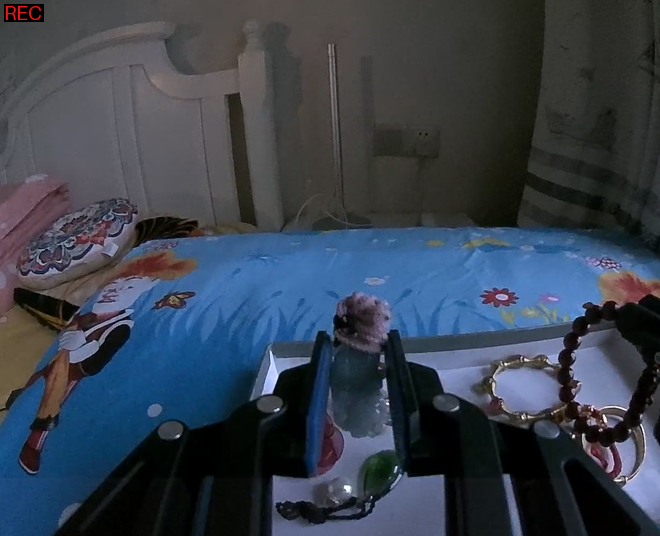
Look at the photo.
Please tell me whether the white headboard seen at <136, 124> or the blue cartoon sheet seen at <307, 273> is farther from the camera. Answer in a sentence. I'd go with the white headboard.
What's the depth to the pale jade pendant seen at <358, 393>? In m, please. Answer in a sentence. The depth is 0.115 m.
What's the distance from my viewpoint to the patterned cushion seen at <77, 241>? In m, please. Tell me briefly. Roughly 0.564 m.
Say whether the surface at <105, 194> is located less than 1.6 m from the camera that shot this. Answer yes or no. yes
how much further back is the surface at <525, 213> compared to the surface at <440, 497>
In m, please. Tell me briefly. 0.494 m.
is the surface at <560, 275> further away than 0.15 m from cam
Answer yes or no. yes
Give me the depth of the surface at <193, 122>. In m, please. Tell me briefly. Looks like 0.801 m.
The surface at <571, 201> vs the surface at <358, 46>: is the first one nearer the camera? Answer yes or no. yes
